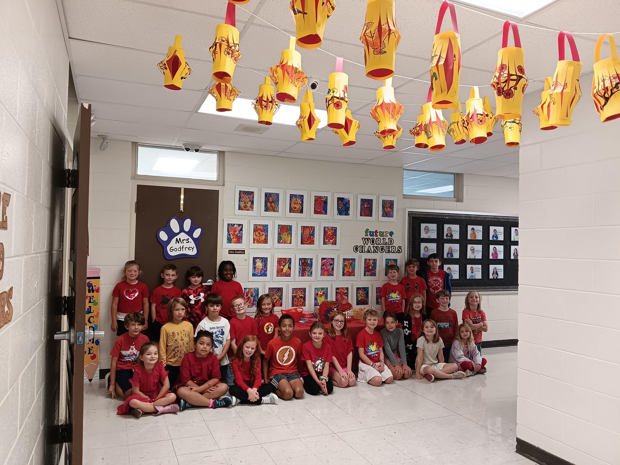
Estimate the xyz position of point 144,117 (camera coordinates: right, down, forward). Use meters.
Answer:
(-1.47, -1.02, 4.07)

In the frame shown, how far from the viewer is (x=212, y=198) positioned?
5473 millimetres

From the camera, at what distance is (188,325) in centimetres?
458

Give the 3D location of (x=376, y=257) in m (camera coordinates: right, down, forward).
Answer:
(0.91, 0.35, 6.30)

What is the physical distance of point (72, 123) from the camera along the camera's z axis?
12.3 ft

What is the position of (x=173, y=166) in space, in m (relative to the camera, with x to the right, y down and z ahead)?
(-1.60, -0.78, 5.39)

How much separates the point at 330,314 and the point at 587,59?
143 inches

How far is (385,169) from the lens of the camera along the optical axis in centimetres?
639

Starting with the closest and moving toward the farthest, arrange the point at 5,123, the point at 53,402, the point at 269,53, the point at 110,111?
the point at 5,123
the point at 53,402
the point at 269,53
the point at 110,111

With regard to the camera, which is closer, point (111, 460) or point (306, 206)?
point (111, 460)

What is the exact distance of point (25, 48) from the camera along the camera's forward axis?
1345 mm

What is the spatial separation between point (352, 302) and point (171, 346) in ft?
8.50

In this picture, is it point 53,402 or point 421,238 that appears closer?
point 53,402

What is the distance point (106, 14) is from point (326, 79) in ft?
4.60

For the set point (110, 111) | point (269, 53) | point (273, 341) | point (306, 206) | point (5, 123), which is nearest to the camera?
point (5, 123)

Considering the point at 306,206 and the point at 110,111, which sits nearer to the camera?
the point at 110,111

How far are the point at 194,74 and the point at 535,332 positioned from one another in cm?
286

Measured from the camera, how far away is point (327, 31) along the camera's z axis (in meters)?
2.37

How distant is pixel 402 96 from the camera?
335 cm

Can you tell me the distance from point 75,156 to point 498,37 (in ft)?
7.06

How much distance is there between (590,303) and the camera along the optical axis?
276cm

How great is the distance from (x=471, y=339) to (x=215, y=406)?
322 centimetres

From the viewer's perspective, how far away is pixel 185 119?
162 inches
